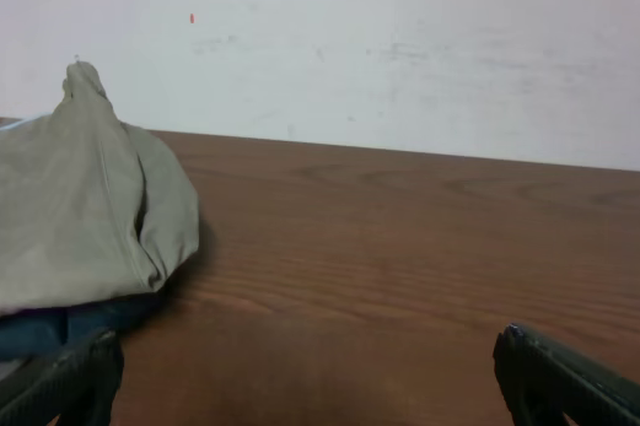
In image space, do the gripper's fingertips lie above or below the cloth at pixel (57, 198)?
below

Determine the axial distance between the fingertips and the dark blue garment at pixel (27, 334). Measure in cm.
11.8 cm

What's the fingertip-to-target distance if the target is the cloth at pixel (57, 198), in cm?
26.6 cm

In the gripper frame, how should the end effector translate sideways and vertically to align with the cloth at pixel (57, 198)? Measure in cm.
left by 18.2 cm / down by 4.9 cm

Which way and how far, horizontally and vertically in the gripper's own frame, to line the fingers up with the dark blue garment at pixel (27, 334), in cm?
left by 17.9 cm / down by 11.2 cm

